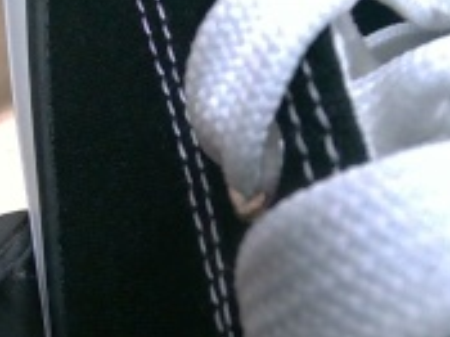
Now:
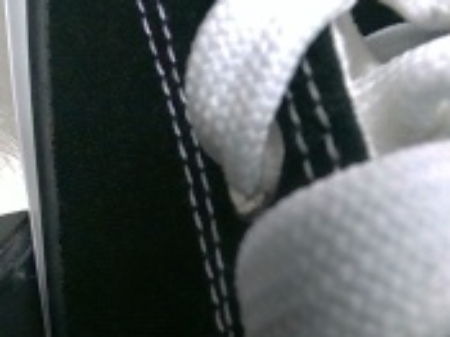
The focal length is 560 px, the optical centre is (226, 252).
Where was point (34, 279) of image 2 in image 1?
on the gripper
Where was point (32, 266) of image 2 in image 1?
on the gripper
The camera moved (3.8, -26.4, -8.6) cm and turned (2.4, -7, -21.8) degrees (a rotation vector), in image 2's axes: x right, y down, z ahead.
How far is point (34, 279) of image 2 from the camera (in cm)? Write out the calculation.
Match in image 1: it moves with the camera, so can't triangulate
Depth by eye ≈ 9.0 cm
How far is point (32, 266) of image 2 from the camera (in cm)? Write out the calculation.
Match in image 1: it moves with the camera, so can't triangulate
Depth by eye ≈ 9.0 cm
